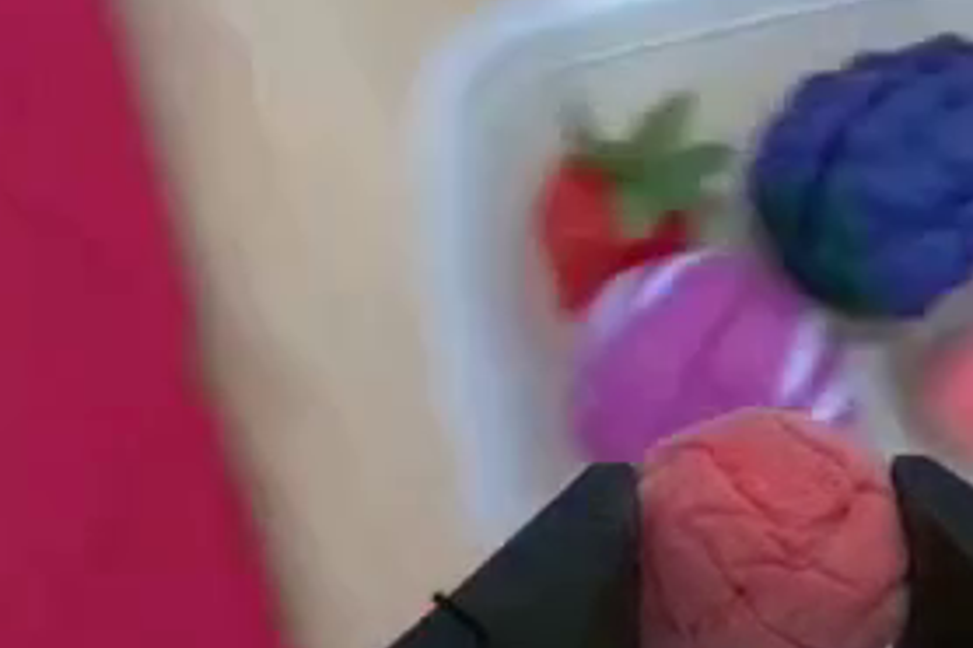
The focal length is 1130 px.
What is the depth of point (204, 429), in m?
0.237
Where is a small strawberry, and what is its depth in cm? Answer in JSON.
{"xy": [624, 197], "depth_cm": 21.1}
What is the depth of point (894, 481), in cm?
9.9
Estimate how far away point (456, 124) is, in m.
0.196
